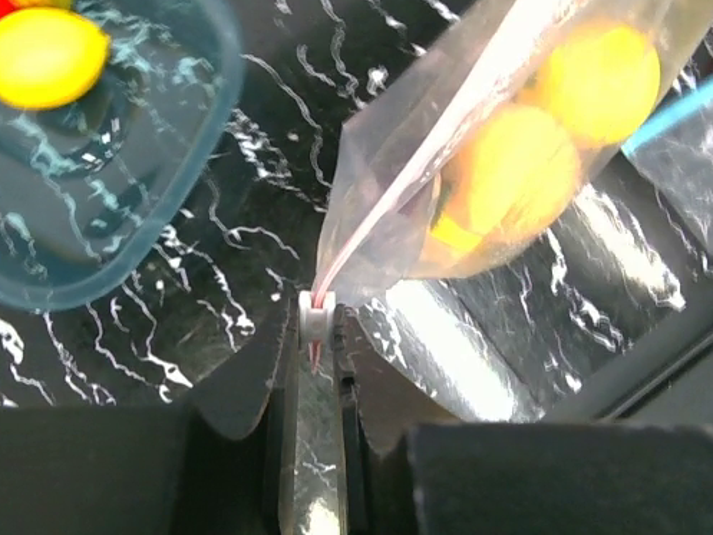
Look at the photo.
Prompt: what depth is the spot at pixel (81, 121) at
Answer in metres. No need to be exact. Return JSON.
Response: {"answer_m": 0.42}

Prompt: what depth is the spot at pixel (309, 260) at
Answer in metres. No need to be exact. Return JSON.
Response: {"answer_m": 0.43}

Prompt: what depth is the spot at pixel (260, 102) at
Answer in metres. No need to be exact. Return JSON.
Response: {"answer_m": 0.43}

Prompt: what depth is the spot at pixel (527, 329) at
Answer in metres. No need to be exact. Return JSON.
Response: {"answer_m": 0.44}

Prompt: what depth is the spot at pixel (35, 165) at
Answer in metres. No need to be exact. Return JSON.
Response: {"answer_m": 0.42}

